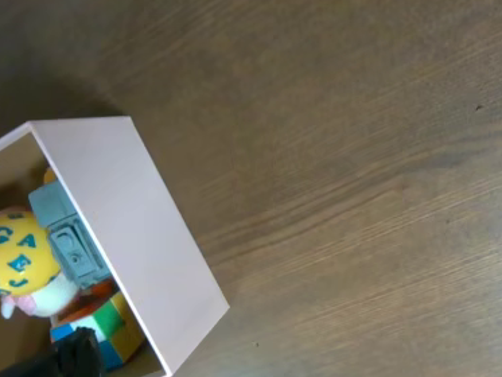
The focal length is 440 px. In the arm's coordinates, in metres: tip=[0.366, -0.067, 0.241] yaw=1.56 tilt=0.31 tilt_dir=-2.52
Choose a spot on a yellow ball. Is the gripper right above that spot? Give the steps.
Yellow ball: pixel (10, 260)
Where the gripper would land: (375, 182)
Gap right in the picture ≈ -0.260 m
Gap up in the picture ≈ -0.054 m
Picture right, in the arm's axes = (cos(yaw), sin(yaw)) = (cos(1.56), sin(1.56)) = (0.011, 1.000)
Picture up, in the arm's axes = (-sin(yaw), cos(yaw)) = (-1.000, 0.011)
Move = gap right × picture right + gap up × picture up = -0.260 × (0.011, 1.000) + (-0.054) × (-1.000, 0.011) = (0.051, -0.261) m
New position = tip + move = (0.366, -0.067) + (0.051, -0.261) = (0.417, -0.328) m
Distance to move = √(0.051² + (-0.261)²) = 0.266 m
Lined up (within 0.02 m)? 0.266 ≥ 0.02, so no
